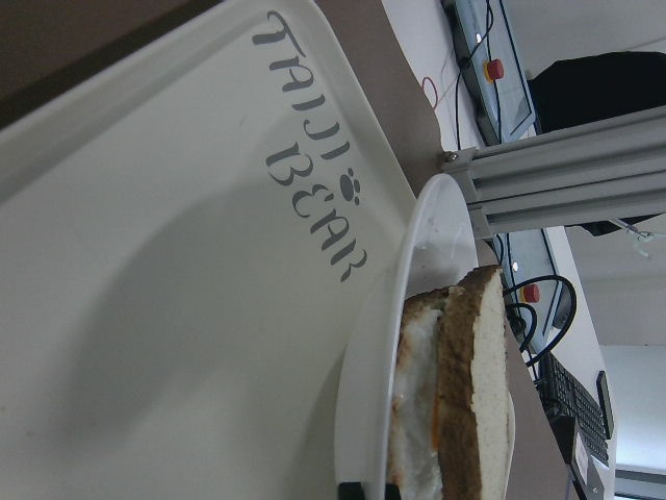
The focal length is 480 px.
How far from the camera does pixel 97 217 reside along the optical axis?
159 mm

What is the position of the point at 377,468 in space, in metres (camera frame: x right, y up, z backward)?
(0.014, -0.068, -0.153)

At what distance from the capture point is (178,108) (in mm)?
189

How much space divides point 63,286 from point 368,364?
10.7cm

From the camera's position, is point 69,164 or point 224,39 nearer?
point 69,164

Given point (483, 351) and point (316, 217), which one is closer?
point (483, 351)

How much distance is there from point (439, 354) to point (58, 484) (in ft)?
0.437

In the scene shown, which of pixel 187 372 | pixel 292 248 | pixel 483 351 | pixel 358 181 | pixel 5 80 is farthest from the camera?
pixel 358 181

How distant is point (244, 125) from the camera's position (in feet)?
0.710

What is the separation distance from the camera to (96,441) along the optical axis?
15.0cm

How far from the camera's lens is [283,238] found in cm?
22.8

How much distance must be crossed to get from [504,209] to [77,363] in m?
0.309

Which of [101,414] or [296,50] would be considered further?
[296,50]

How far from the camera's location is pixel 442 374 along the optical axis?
183 millimetres

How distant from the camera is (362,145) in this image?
11.38 inches

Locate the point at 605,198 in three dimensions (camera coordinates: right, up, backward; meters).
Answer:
(0.185, 0.037, -0.329)

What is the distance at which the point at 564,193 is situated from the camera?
33.9cm

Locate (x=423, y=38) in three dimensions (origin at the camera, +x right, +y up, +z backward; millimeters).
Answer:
(116, 276, -623)

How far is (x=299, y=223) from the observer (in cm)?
23.8

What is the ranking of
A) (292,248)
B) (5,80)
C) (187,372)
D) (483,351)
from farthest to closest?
1. (292,248)
2. (483,351)
3. (187,372)
4. (5,80)

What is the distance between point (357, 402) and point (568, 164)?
0.239m

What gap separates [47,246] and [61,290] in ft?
0.046

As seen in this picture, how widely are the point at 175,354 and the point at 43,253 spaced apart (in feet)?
0.184
